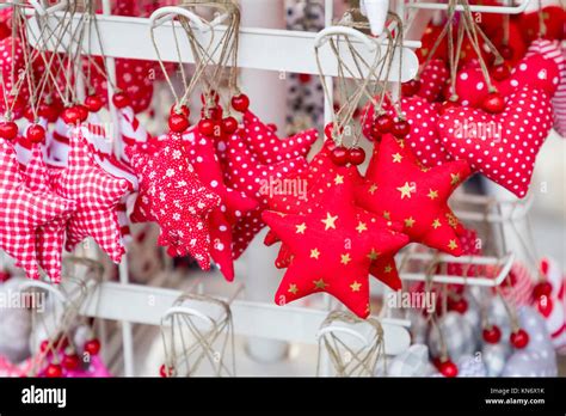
### Report the longest visible dimension of the red fabric star ornament seen at 226,195. Report lengths in centimetres. Digits only.
10.9

### I'm about to grab the padded fabric heart ornament seen at 500,138. How wide is it? Report lengths in centimetres. Digits only.
7.2

### The red fabric star ornament seen at 226,195 — depth? Report lengths in centimetres. Digits only.
87.5

